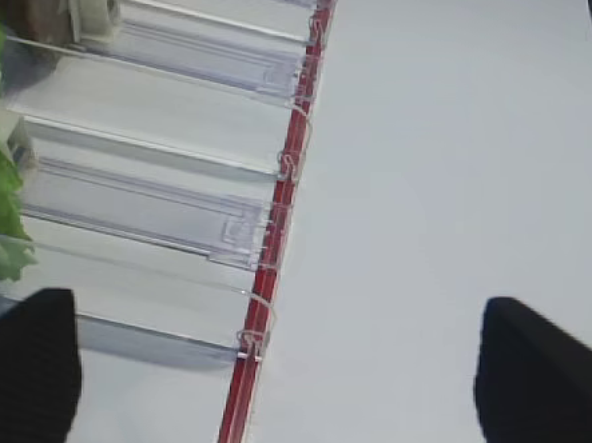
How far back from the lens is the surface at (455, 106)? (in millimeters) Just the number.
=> 419
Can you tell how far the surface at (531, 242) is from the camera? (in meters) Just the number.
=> 0.368
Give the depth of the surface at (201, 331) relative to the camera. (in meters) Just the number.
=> 0.305
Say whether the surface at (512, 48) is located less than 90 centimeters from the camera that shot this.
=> yes
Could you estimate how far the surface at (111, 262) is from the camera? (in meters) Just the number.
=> 0.315
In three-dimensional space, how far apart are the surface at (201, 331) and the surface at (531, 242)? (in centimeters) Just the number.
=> 19.0
